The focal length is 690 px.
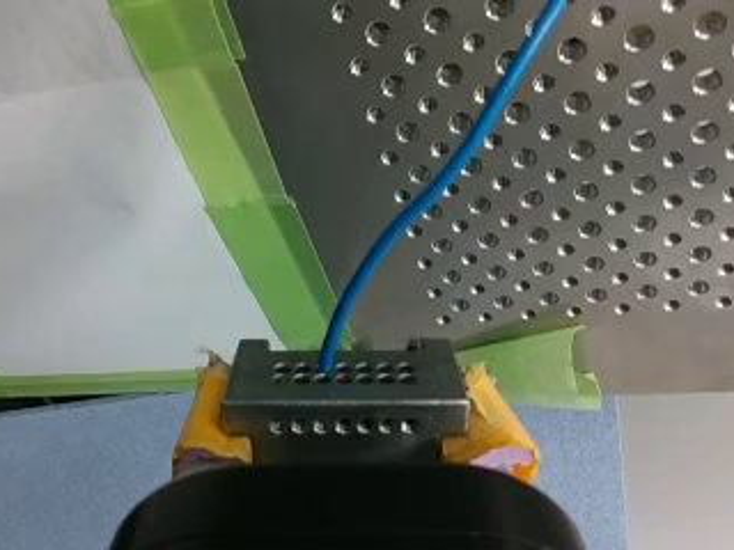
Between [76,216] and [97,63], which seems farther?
[76,216]

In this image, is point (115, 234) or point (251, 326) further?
point (251, 326)

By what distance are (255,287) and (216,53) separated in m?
0.132

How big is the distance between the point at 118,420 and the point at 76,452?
5.0 cm

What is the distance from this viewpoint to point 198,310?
0.380 metres

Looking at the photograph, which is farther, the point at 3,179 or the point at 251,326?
the point at 251,326

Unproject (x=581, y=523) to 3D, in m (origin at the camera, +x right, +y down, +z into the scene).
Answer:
(0.153, 0.178, 0.498)

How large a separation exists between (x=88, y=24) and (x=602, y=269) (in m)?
0.230

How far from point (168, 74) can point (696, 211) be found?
0.211 meters

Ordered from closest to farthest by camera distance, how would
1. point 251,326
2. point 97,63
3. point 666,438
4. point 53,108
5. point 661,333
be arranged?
point 97,63, point 53,108, point 661,333, point 251,326, point 666,438

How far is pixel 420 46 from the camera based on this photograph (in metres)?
0.241

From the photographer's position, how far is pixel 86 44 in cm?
26.4

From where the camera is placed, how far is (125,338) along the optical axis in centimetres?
41.7

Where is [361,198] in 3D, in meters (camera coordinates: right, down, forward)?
(-0.003, -0.033, 0.296)

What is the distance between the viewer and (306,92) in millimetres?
262

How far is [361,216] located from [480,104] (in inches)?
2.98

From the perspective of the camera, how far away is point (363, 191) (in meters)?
0.293

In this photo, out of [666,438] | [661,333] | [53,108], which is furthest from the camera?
[666,438]

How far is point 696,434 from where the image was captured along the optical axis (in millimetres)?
503

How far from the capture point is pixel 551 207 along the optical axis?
28.4 centimetres

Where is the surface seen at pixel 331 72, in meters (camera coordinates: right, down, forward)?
(-0.013, -0.074, 0.253)

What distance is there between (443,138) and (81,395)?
1.134ft

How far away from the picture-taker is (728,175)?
26.0 centimetres
